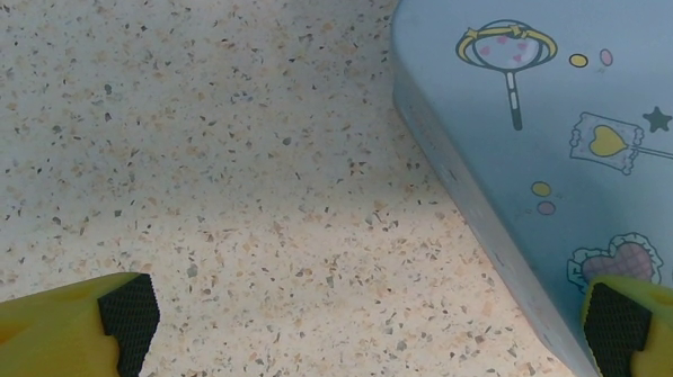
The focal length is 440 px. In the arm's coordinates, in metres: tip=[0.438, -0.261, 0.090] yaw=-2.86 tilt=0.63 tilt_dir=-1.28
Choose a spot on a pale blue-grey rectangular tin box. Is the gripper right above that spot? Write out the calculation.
Pale blue-grey rectangular tin box: pixel (559, 53)
Where the gripper would land: (370, 257)
Error right in the picture ≈ 0.044 m
Error up in the picture ≈ 0.053 m
Picture right, in the arm's axes = (cos(yaw), sin(yaw)) = (cos(-2.86), sin(-2.86)) = (-0.961, -0.278)
Picture up, in the arm's axes = (-sin(yaw), cos(yaw)) = (0.278, -0.961)
Move = error right × picture right + error up × picture up = 0.044 × (-0.961, -0.278) + 0.053 × (0.278, -0.961) = (-0.028, -0.063) m
New position = tip + move = (0.438, -0.261) + (-0.028, -0.063) = (0.410, -0.324) m
Distance to move = √((-0.028)² + (-0.063)²) = 0.069 m
Lined up (within 0.02 m)? 0.069 ≥ 0.02, so no
